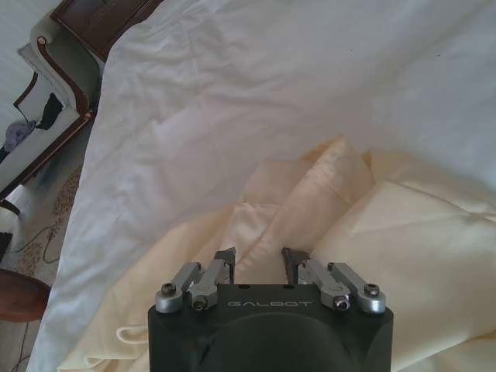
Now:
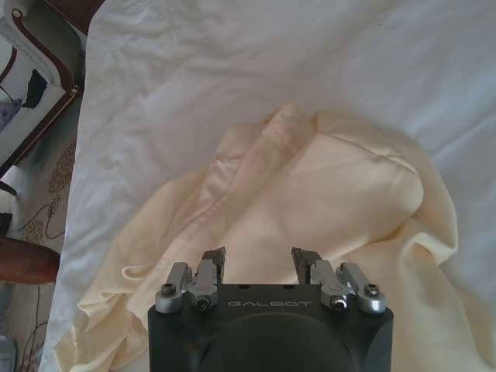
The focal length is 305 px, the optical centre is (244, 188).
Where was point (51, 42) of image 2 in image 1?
[71, 68]
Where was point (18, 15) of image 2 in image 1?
[43, 42]
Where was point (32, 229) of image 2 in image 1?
[31, 251]
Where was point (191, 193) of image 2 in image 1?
[209, 239]
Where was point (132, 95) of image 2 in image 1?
[145, 121]
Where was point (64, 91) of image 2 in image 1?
[78, 115]
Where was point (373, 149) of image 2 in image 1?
[461, 205]
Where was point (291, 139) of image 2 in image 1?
[342, 183]
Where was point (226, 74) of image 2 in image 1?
[251, 104]
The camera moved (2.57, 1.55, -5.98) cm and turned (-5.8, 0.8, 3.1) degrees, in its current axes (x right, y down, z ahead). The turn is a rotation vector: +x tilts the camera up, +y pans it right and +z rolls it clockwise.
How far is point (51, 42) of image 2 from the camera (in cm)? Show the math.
Same point in image 1: (71, 68)
Lens distortion: small
Without the rotation = (71, 68) rotated by (5.8, -0.8, -3.1) degrees = (50, 40)
Disparity in y = 40 - 42 = -2 px, too small to triangulate
Depth ≈ 249.6 cm
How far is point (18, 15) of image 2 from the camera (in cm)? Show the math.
Same point in image 1: (43, 42)
Lens distortion: small
Without the rotation = (43, 42) rotated by (5.8, -0.8, -3.1) degrees = (17, 13)
Disparity in y = 13 - 15 = -2 px, too small to triangulate
Depth ≈ 219.8 cm
